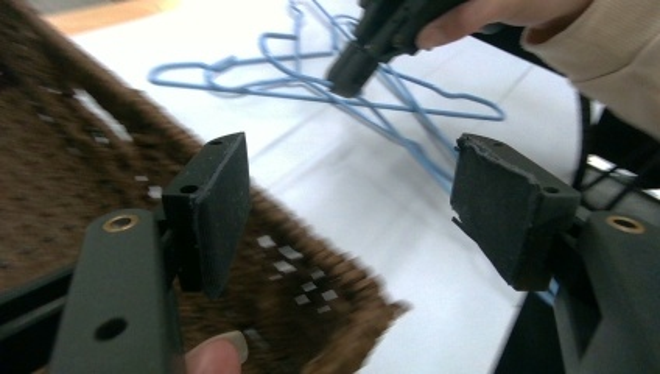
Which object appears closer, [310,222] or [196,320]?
[196,320]

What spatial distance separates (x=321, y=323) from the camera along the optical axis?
0.425 ft

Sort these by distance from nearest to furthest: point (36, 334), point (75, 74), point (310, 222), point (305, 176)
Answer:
point (36, 334) < point (75, 74) < point (310, 222) < point (305, 176)

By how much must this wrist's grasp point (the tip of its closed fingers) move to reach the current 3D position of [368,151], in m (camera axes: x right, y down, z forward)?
(0.032, -0.029, 0.217)

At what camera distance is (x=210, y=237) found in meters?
0.080

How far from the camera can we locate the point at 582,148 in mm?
353

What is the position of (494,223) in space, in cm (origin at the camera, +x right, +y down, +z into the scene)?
(4.4, 1.0, 9.1)

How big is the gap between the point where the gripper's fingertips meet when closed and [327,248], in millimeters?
26

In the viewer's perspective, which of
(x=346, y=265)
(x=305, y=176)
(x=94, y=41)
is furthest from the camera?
(x=94, y=41)

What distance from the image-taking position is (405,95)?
39.5 centimetres

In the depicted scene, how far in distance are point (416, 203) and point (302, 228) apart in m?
0.195

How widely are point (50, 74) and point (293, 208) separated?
17.9 cm

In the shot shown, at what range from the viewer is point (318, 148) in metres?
0.316

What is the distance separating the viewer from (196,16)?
43.8 cm

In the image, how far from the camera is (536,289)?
0.275ft

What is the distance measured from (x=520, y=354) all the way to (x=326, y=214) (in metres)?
0.164

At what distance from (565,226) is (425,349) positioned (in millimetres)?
166

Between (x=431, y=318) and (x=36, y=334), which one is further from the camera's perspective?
(x=431, y=318)

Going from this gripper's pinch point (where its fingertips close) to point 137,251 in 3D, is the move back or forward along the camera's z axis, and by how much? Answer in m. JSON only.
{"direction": "back", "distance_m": 0.043}

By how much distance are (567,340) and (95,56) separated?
1.438ft

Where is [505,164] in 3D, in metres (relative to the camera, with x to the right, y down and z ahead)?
(0.046, -0.006, 0.088)

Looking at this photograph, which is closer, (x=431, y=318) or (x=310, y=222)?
(x=431, y=318)

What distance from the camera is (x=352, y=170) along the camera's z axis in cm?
30.5

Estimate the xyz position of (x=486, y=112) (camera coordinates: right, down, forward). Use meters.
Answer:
(0.185, -0.088, 0.399)

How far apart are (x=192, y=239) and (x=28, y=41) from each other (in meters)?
0.212

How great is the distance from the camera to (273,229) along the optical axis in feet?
0.394

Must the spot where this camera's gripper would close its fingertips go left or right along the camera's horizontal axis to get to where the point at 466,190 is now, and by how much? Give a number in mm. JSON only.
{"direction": "right", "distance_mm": 38}
